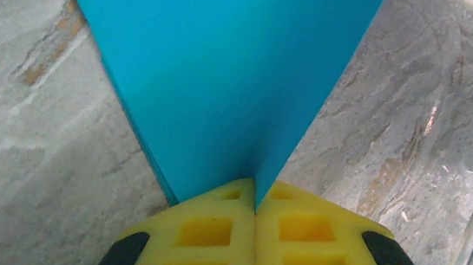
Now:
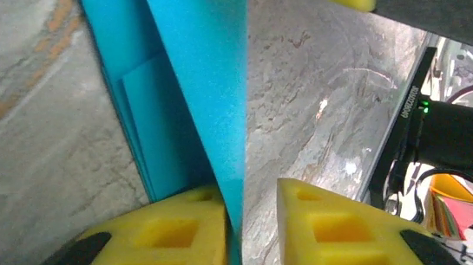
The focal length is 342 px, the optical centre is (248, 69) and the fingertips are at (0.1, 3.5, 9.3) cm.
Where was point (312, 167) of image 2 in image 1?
[395, 163]
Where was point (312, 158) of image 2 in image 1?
[393, 152]
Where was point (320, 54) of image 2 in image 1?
[383, 35]
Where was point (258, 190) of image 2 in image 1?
[318, 181]
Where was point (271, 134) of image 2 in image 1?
[326, 119]
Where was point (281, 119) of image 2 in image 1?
[338, 103]
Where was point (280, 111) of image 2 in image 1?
[336, 95]
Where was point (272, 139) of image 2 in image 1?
[329, 125]
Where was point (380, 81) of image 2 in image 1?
out of view
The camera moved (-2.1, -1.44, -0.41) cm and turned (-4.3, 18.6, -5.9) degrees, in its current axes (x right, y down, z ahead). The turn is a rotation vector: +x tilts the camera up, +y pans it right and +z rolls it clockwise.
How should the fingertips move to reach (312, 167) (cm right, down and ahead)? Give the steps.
Same point in image 1: (395, 163)
Lens distortion: small
Corrected for the turn = (395, 163) rotated by (4.3, -18.6, 5.9) degrees = (267, 138)
Parallax in x = 267 - 312 = -45 px
Pixels from centre = 267 - 248 = 19 px
Depth = (focal length × move right - pixels from centre × move ahead) / parallax = (342 × (-2.1) - 19 × (-0.41)) / (-45) = (-718.2 - (-7.79)) / (-45) = -710.41 / (-45) = 15.8 cm
Right of the camera = (x - centre x) × depth / focal length = (312 - 248) × 15.8 / 342 = 3.0 cm
Down from the camera = (y - centre y) × depth / focal length = (167 - 69) × 15.8 / 342 = 4.5 cm
From the fingertips = (right, down, depth) - fingertips = (3.0, 4.5, 15.8) - (0.1, 3.5, 9.3) = (2.9, 1.0, 6.5) cm
If I closed now, would that point be between the fingertips? no
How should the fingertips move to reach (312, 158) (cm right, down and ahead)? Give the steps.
Same point in image 1: (393, 152)
Lens distortion: small
Corrected for the turn = (393, 152) rotated by (4.3, -18.6, 5.9) degrees = (266, 128)
Parallax in x = 266 - 312 = -46 px
Pixels from centre = 266 - 248 = 18 px
Depth = (focal length × move right - pixels from centre × move ahead) / parallax = (342 × (-2.1) - 18 × (-0.41)) / (-46) = (-718.2 - (-7.38)) / (-46) = -710.82 / (-46) = 15.5 cm
Right of the camera = (x - centre x) × depth / focal length = (312 - 248) × 15.5 / 342 = 2.9 cm
Down from the camera = (y - centre y) × depth / focal length = (158 - 69) × 15.5 / 342 = 4.0 cm
From the fingertips = (right, down, depth) - fingertips = (2.9, 4.0, 15.5) - (0.1, 3.5, 9.3) = (2.8, 0.5, 6.2) cm
If I closed now, would that point be between the fingertips? no
